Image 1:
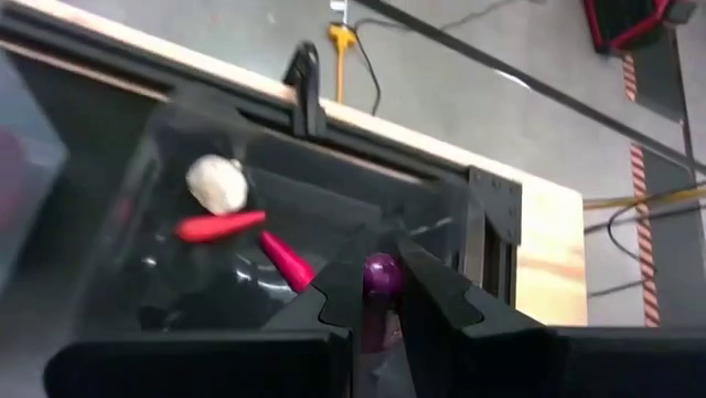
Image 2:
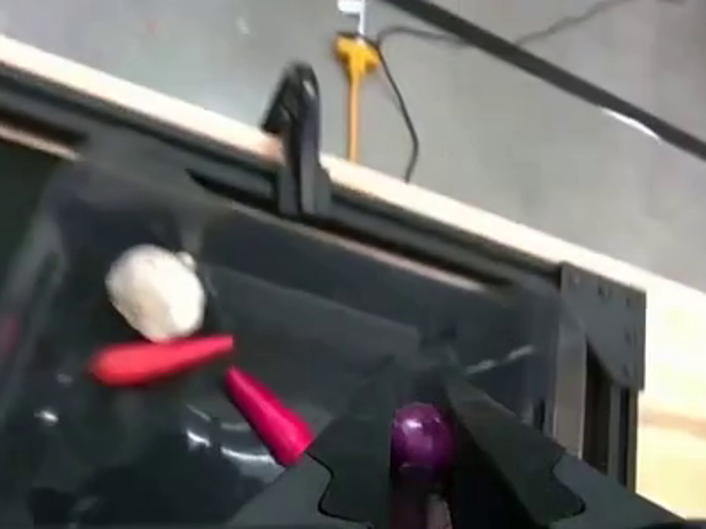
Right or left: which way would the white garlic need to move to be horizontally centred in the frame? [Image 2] right
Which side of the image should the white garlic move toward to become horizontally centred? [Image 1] right
